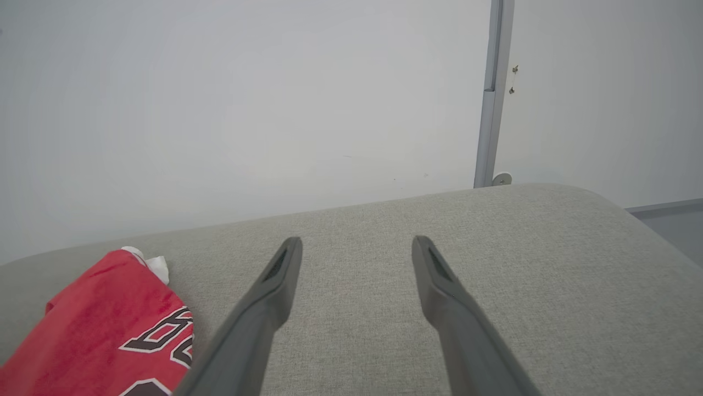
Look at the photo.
Prompt: What depth would a depth sensor at the camera report for the plain white wall seen at 219,110?
Response: 48 cm.

Prompt: In terms of distance to the camera, which is greater: the point at 565,71 or the point at 380,223?
Response: The point at 565,71.

Prompt: Which sits closer to the camera, the vertical strip seen at 491,93 or the point at 411,355, in this frame?
Response: The point at 411,355.

